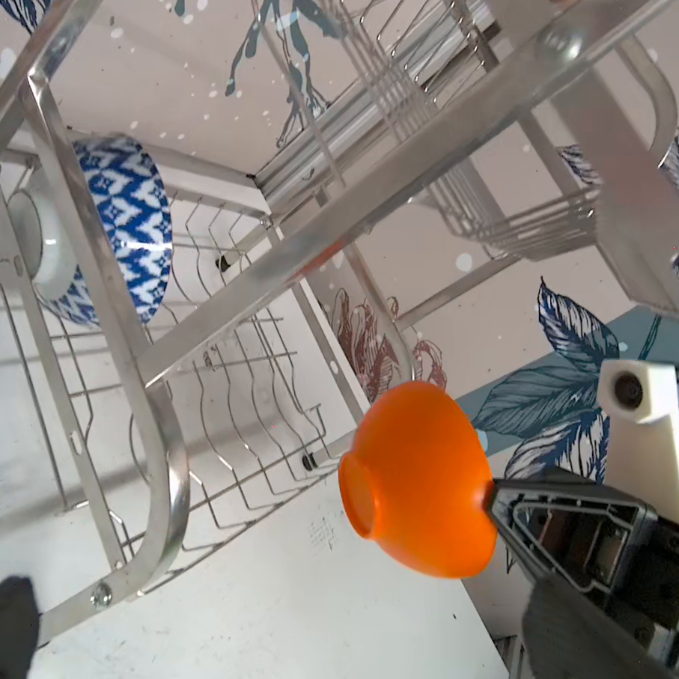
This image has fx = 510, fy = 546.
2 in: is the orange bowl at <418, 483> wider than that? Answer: Yes.
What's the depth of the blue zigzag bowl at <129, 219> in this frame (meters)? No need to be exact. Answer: 0.27 m or so.
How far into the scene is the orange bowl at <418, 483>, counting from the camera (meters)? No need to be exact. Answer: Roughly 0.28 m.
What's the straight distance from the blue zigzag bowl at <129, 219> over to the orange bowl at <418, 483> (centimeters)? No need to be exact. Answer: 20 cm or so.
